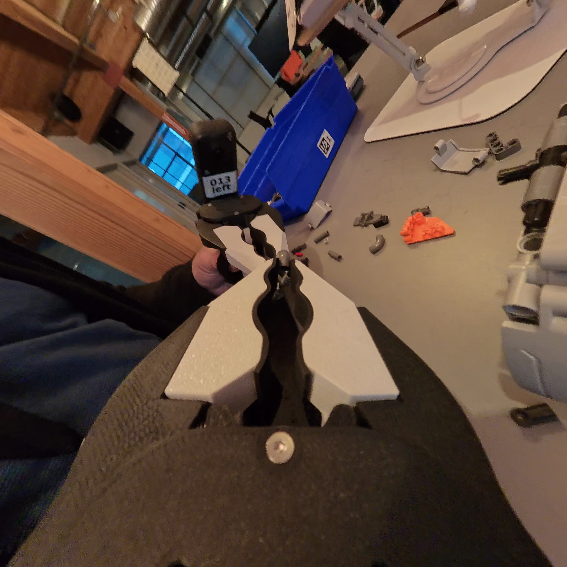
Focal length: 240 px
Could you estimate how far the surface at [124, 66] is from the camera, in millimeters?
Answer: 3813 millimeters
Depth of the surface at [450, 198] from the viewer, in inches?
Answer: 8.5 inches
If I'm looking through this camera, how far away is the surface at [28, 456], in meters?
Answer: 0.161 meters
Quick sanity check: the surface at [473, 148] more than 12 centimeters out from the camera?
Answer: yes
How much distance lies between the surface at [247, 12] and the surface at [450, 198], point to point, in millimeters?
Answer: 7243 millimeters
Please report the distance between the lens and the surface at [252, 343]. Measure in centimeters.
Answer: 7.8 centimeters
